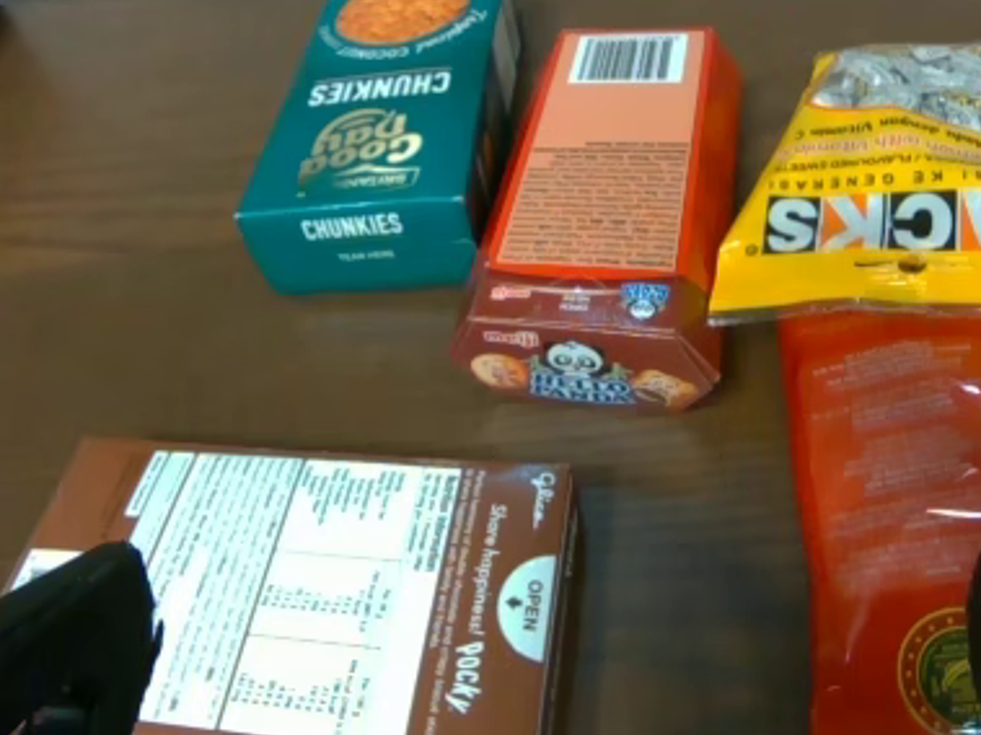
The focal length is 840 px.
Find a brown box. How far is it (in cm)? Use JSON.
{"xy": [586, 329], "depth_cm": 23.2}
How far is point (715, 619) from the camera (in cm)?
21.5
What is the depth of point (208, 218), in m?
0.342
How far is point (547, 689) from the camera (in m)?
0.191
